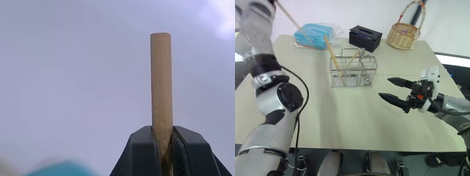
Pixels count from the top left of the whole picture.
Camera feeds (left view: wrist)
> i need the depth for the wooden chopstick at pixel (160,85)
10.0 cm
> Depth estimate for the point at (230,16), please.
54.2 cm
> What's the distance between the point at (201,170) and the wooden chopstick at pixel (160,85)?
4.1 cm
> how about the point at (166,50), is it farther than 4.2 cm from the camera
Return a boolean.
True
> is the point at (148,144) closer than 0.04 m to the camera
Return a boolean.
False
